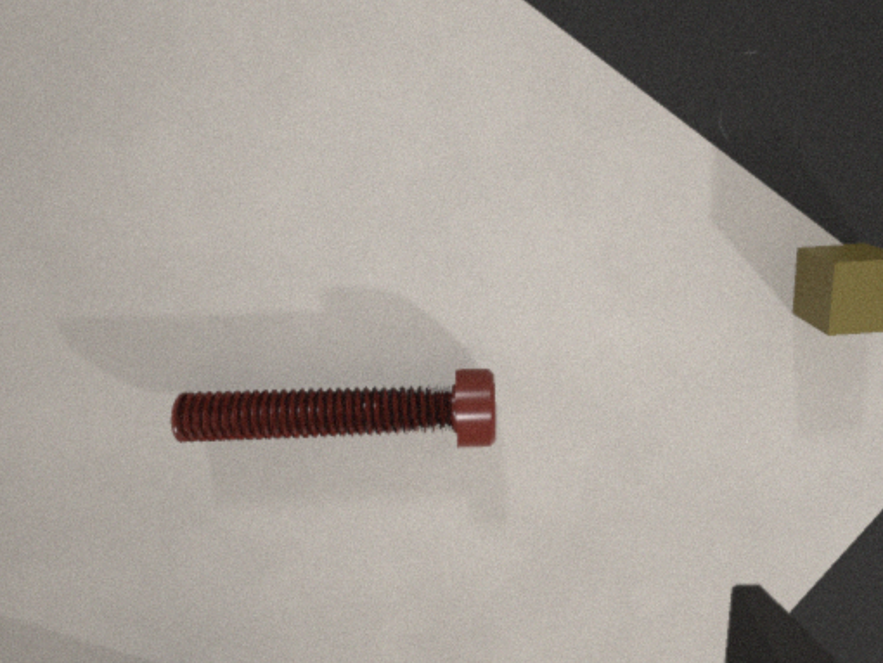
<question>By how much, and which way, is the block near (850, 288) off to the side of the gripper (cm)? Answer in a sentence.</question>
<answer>The left/right gap between the gripper fingers and the block near (850, 288) measures 12.8 cm to the right.</answer>
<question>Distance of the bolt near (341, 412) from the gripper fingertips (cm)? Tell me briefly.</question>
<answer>Distance from the fingertips to the bolt near (341, 412): 11.8 cm.</answer>
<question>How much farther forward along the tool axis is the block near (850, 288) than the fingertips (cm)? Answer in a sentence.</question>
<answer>Depth-wise, along the approach, the block near (850, 288) lies in front of the fingers by 11.5 cm.</answer>
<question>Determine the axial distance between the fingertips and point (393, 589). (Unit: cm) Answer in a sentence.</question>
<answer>The approach depth from the fingertips to point (393, 589) is about 13.3 cm.</answer>
